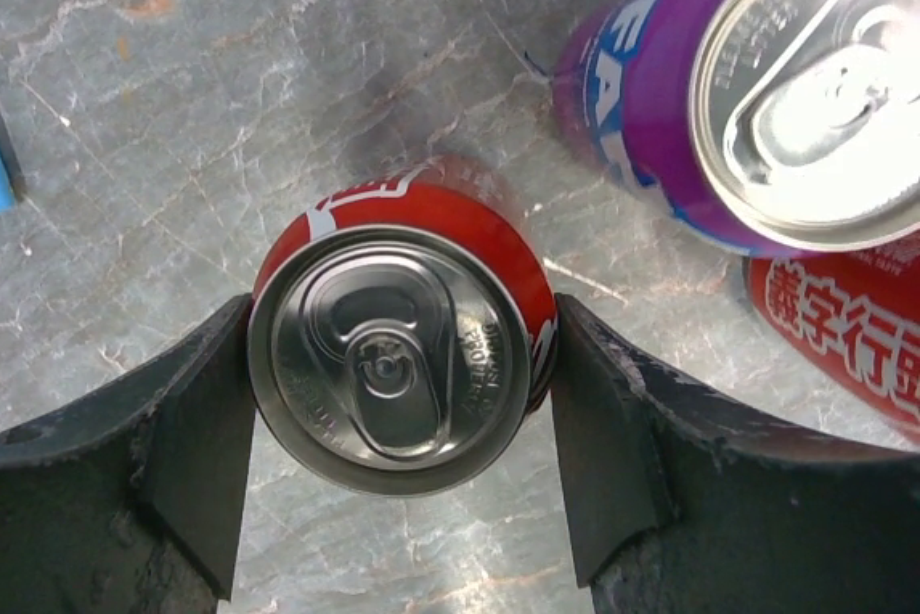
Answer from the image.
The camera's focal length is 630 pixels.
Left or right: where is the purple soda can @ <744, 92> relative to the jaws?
right
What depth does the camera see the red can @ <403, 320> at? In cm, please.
about 11.4 centimetres
